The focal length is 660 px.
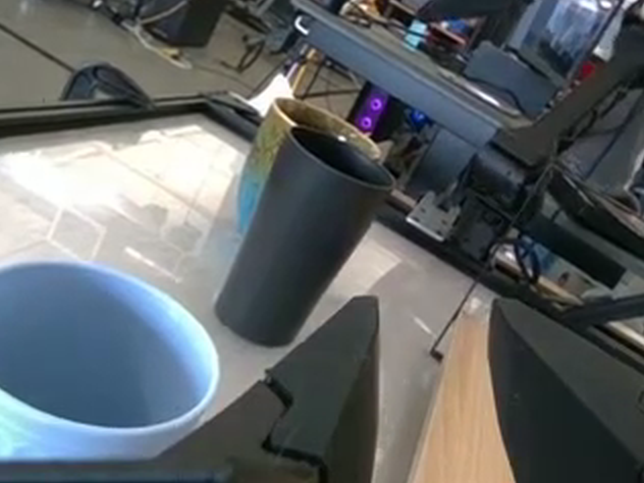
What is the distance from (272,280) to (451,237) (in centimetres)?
32.5

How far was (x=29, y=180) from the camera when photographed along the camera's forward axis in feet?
1.315

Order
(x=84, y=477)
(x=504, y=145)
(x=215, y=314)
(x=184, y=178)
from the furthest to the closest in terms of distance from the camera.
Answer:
(x=504, y=145)
(x=184, y=178)
(x=215, y=314)
(x=84, y=477)

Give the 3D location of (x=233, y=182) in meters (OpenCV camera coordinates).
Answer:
(-0.067, -0.046, 0.517)

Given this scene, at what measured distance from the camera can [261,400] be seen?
0.234ft

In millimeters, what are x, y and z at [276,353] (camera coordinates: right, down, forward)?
(-24, 61, 370)

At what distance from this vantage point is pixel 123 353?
0.223 meters

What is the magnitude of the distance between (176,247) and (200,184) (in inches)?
3.61

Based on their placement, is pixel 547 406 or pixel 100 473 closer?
pixel 100 473

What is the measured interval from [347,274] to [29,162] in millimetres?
219

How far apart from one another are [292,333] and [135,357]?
0.545 ft

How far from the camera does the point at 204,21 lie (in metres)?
3.550

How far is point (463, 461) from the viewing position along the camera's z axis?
276 millimetres

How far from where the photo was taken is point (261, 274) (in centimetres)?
36.0

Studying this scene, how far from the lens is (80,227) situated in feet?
1.262

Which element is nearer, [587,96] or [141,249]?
[141,249]

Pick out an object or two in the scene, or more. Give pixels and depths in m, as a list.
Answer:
- blue mug [78,369]: 0.221 m

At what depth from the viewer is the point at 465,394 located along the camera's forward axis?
0.321 metres
